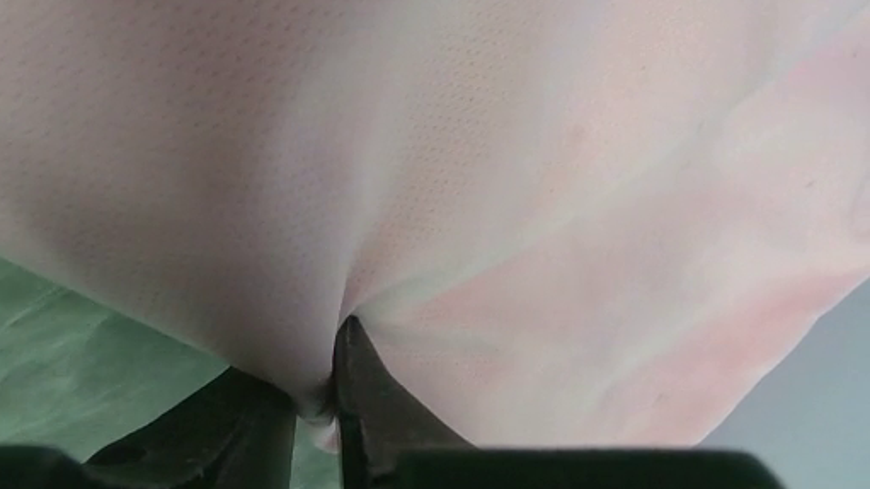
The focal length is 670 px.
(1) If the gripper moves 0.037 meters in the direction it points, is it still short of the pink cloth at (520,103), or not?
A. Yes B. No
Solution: B
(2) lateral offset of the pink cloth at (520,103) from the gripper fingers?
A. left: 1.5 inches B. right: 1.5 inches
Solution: B
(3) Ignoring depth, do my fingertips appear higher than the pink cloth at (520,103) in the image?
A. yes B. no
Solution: B
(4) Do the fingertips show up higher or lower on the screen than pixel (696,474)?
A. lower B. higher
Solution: B
